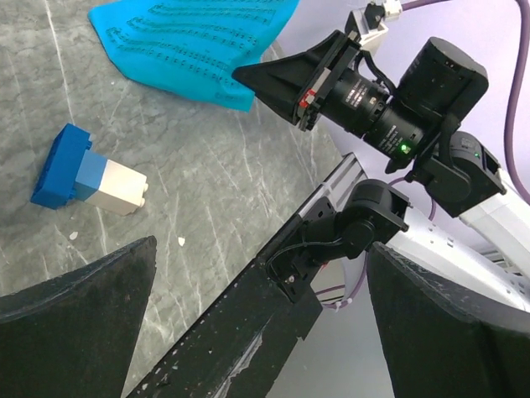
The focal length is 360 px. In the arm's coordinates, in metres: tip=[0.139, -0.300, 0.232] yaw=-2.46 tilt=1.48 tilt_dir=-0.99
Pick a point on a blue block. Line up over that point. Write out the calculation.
Blue block: pixel (54, 192)
Spot straight below the gripper: (59, 325)
Offset right in the picture ≈ -0.042 m
Offset up in the picture ≈ 0.086 m
Picture right, in the arm's axes = (cos(yaw), sin(yaw)) = (cos(-2.46), sin(-2.46)) = (-0.777, -0.630)
Picture up, in the arm's axes = (-sin(yaw), cos(yaw)) = (0.630, -0.777)
Move = offset right × picture right + offset up × picture up = -0.042 × (-0.777, -0.630) + 0.086 × (0.630, -0.777) = (0.087, -0.040) m
New position = tip + move = (0.139, -0.300) + (0.087, -0.040) = (0.226, -0.340) m
Distance to move = √(0.087² + (-0.040)²) = 0.096 m
Lined up to begin with (within 0.02 m)? 0.096 ≥ 0.02, so no
